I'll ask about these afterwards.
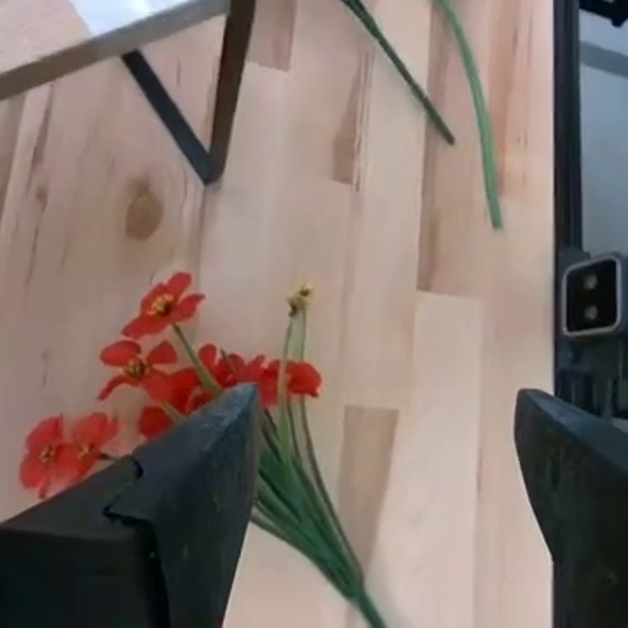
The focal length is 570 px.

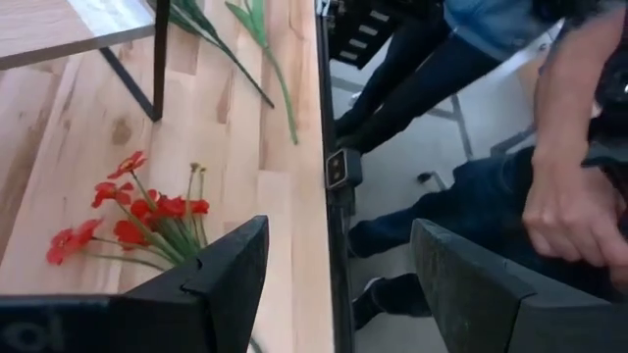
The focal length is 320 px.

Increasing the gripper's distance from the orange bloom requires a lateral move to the right.
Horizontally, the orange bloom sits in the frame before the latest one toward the left.
